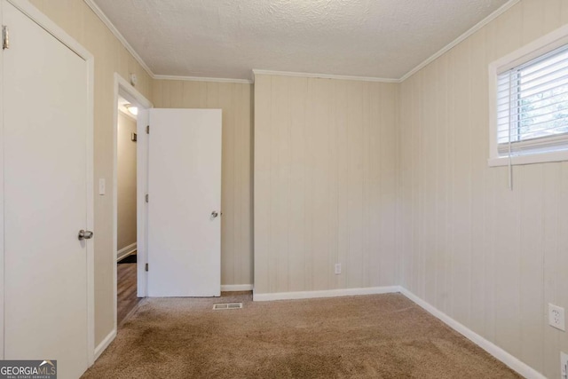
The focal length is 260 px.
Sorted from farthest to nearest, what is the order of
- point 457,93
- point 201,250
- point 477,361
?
point 201,250 → point 457,93 → point 477,361

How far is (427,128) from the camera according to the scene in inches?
101

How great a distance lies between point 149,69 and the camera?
2.80m

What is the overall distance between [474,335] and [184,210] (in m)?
2.87

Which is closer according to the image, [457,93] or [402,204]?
[457,93]

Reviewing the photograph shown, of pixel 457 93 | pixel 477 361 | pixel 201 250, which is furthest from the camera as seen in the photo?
pixel 201 250

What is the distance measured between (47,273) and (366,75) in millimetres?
3200

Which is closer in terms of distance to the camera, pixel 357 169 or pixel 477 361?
pixel 477 361

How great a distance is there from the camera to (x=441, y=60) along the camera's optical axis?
238 centimetres

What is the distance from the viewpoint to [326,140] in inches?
115

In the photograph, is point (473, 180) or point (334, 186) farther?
point (334, 186)

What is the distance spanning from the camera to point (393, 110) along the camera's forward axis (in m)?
3.05

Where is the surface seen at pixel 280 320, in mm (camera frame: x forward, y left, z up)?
(2381, 37, -1213)

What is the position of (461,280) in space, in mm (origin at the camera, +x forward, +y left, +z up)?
(2168, -1497, -769)

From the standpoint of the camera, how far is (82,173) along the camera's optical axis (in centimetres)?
168

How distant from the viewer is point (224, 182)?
3084 mm

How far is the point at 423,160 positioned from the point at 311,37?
1.61m

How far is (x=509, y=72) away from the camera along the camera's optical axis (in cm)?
179

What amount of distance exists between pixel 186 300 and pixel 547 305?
9.69 feet

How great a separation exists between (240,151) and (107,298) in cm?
190

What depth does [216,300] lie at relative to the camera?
280cm

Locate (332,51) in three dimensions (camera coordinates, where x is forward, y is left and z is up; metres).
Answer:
(2.40, -0.45, 1.29)

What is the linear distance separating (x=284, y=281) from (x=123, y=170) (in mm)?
3574
